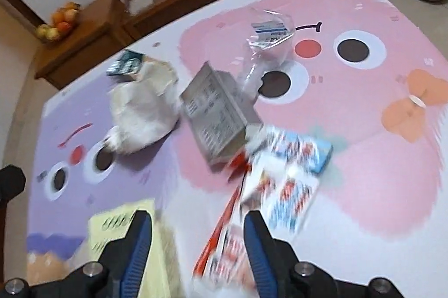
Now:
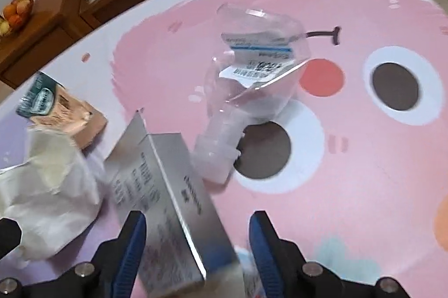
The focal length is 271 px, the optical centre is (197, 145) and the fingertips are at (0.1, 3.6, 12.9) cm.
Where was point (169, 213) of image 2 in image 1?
[226, 102]
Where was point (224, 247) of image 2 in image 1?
[256, 119]
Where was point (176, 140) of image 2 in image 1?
[228, 75]
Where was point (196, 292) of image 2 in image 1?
[241, 142]
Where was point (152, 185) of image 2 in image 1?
[216, 92]
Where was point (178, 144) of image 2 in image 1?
[229, 77]
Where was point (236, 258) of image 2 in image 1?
[262, 123]
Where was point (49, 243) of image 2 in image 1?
[141, 138]
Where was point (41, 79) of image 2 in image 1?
[128, 53]
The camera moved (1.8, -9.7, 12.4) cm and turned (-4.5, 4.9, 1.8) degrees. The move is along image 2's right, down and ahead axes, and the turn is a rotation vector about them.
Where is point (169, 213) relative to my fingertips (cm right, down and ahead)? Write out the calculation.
Same point in image 1: (226, 102)
Lens distortion: small
With the camera's turn undone = (226, 102) rotated by (4.5, -4.9, -1.8) degrees = (201, 80)
Shift in y = 80 - 213 = -133 px
Pixels from centre = 80 - 145 = -65 px
Depth = (focal length × move down - pixels from centre × move ahead) / shift = (271 × (-9.7) - (-65) × 12.4) / (-133) = (-2628.7 - (-806)) / (-133) = -1822.7 / (-133) = 13.7 cm
Right of the camera = (x - centre x) × depth / focal length = (169 - 197) × 13.7 / 271 = -1.4 cm
Down from the camera = (y - centre y) × depth / focal length = (213 - 145) × 13.7 / 271 = 3.4 cm
Offset = (right, down, depth) - fingertips = (-1.4, 3.4, 13.7) - (0.1, 3.6, 12.9) = (-1.5, -0.2, 0.8) cm
Between the fingers? maybe
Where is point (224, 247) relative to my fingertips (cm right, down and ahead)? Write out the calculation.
Same point in image 1: (256, 119)
Lens distortion: small
With the camera's turn undone = (256, 119) rotated by (4.5, -4.9, -1.8) degrees = (231, 96)
Shift in y = 96 - 247 = -151 px
Pixels from centre = 96 - 145 = -49 px
Depth = (focal length × move down - pixels from centre × move ahead) / shift = (271 × (-9.7) - (-49) × 12.4) / (-151) = (-2628.7 - (-607.6)) / (-151) = -2021.1 / (-151) = 13.4 cm
Right of the camera ≈ 1.4 cm
Down from the camera ≈ 5.4 cm
Offset = (right, down, depth) - fingertips = (1.4, 5.4, 13.4) - (0.1, 3.6, 12.9) = (1.3, 1.8, 0.5) cm
Between the fingers? maybe
